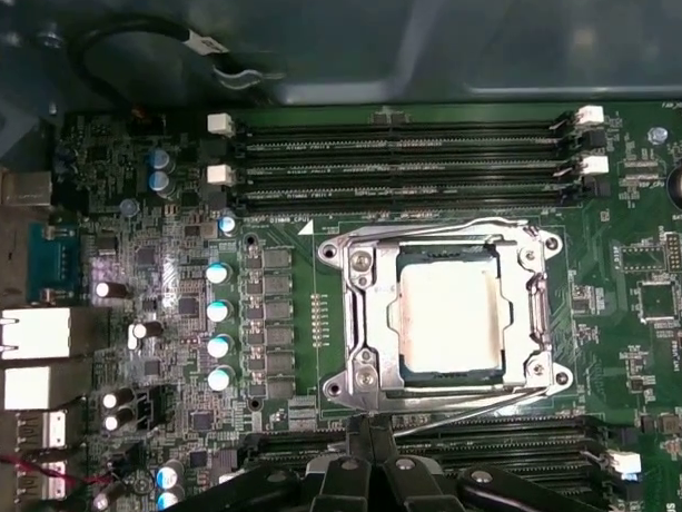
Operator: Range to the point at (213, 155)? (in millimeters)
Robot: 168 millimeters
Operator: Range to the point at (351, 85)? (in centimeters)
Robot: 18.3 centimeters
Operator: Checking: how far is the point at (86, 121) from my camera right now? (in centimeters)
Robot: 18.7 centimeters
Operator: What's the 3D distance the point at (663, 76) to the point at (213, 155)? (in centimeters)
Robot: 18.5 centimeters
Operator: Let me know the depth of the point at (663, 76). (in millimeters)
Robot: 181 millimeters
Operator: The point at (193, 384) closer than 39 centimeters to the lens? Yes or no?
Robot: yes
